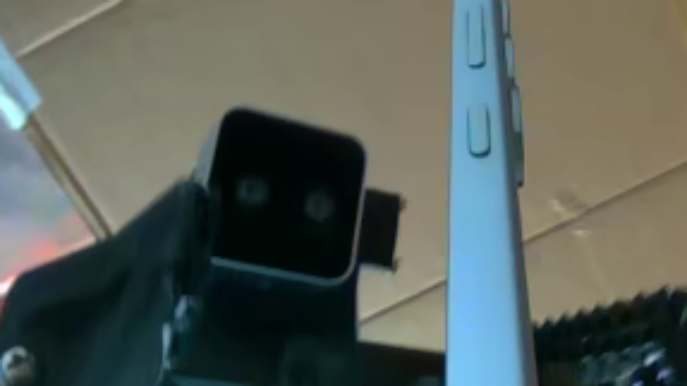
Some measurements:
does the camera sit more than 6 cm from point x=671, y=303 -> yes
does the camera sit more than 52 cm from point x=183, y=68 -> yes
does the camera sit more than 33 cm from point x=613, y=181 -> yes
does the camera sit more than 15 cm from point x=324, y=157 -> yes
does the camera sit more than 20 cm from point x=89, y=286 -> no
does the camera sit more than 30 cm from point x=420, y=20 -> yes
